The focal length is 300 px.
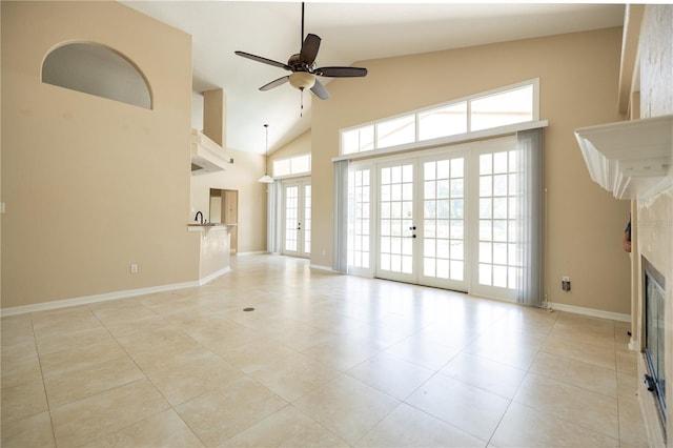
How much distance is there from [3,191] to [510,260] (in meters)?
6.62

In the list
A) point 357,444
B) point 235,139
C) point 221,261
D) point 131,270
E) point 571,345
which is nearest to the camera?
point 357,444

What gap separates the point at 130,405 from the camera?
1.89 metres

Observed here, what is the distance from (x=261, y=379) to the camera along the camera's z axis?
7.25 ft

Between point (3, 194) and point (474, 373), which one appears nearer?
point (474, 373)

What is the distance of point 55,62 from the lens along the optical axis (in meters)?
5.11

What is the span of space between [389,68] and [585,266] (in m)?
4.58

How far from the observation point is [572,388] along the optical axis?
6.93 ft

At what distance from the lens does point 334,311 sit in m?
3.86

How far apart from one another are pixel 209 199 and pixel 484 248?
24.9 feet

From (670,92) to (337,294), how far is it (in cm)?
414

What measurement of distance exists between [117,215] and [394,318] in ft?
13.8

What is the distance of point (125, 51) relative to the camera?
4.38 meters

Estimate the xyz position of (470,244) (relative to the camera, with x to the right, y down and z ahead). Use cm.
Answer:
(212, 32, 470)

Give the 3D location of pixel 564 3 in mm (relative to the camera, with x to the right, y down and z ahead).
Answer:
(2555, -2473, 3336)

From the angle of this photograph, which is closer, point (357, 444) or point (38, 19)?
point (357, 444)

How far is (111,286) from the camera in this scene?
4344 millimetres

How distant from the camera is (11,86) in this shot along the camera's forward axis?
3.57 m

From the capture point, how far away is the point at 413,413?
6.00 ft

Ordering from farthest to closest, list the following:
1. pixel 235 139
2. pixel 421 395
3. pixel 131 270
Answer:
pixel 235 139, pixel 131 270, pixel 421 395

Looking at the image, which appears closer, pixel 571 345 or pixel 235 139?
pixel 571 345

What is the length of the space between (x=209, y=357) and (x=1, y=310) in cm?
307

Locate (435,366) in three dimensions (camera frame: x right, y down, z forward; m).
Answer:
(0.81, 1.16, 2.42)
